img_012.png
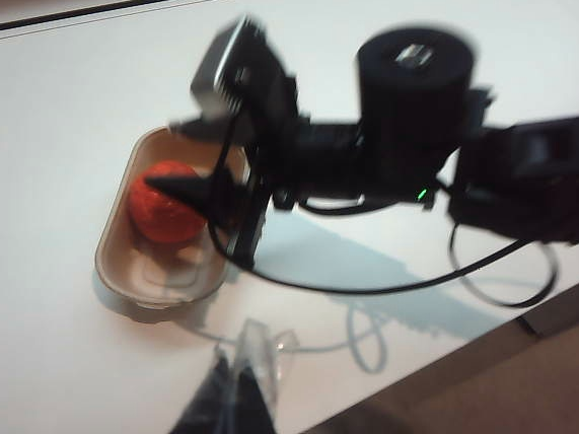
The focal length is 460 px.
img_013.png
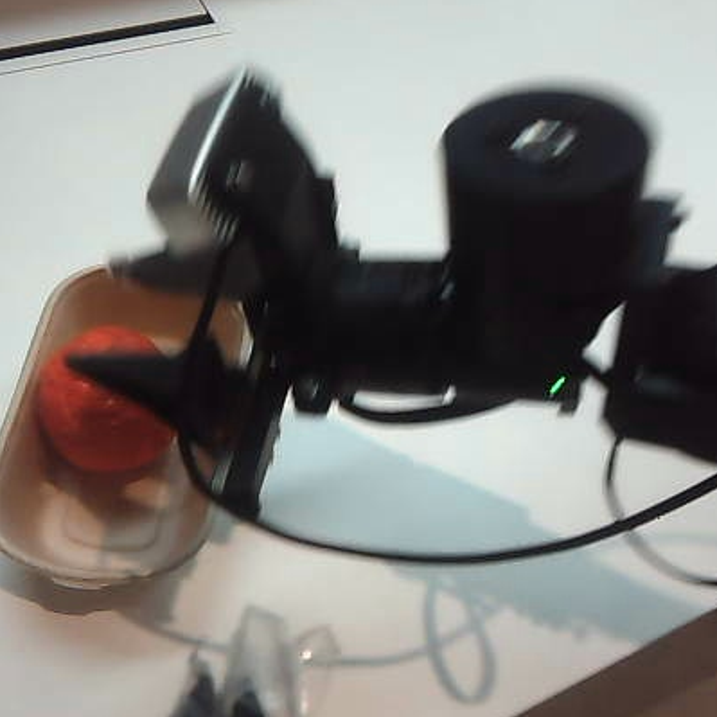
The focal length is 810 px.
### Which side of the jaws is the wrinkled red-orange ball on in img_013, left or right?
left

